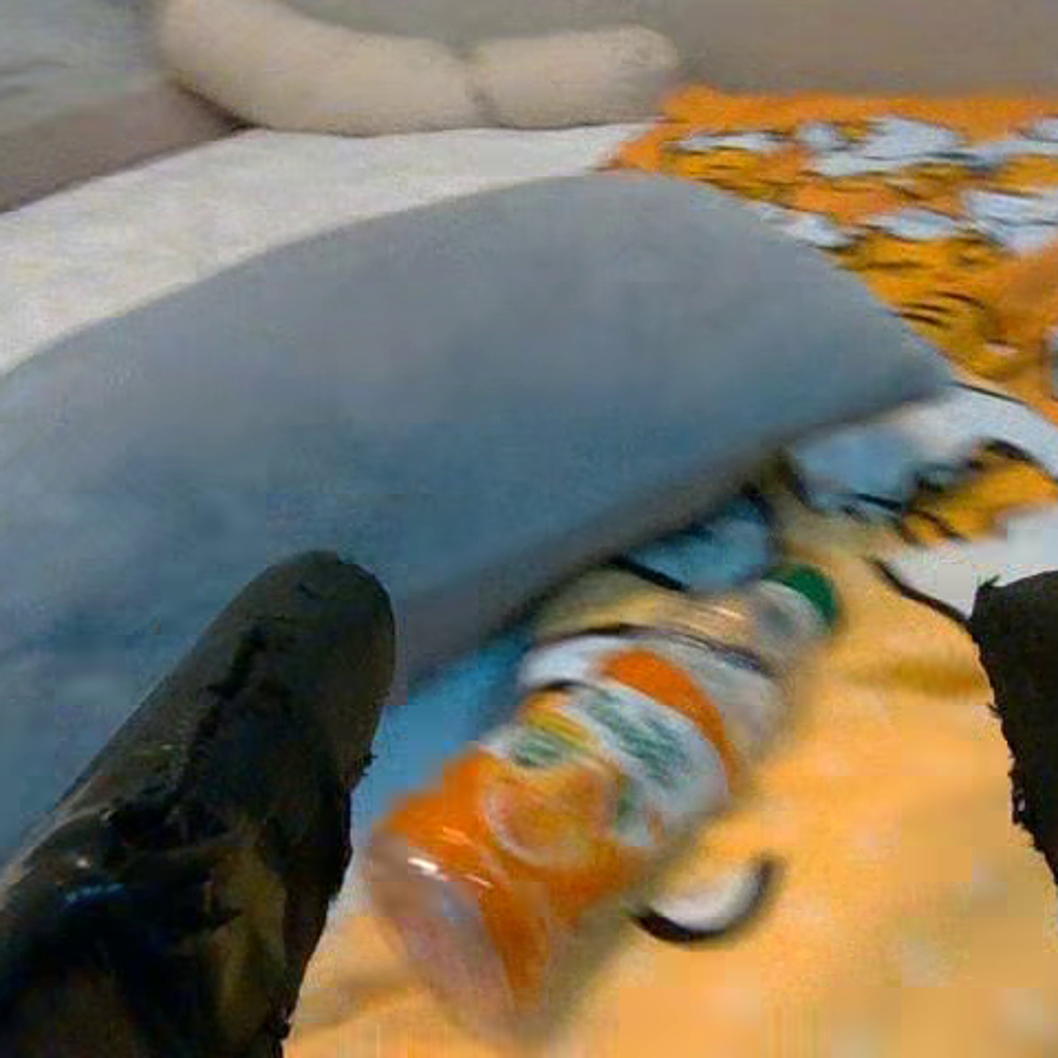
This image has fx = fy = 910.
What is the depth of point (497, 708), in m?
0.347
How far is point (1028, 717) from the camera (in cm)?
9.4
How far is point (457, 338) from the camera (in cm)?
30.1
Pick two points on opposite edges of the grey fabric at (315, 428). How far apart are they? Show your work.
Real size ≈ 16.5 cm
Edges: (235, 270), (435, 661)
Apparent size = √((435 - 235)² + (661 - 270)²) = 439 px
